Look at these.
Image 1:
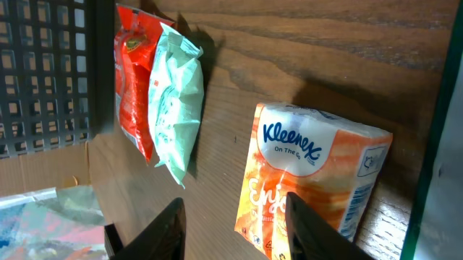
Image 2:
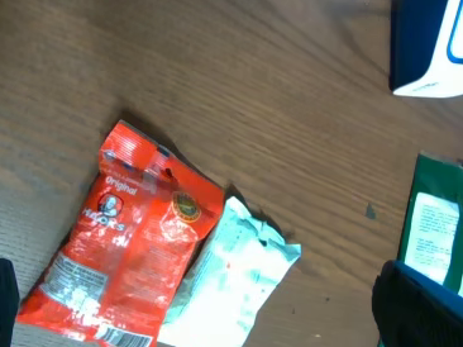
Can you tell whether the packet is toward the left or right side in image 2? left
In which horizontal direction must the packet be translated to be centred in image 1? left
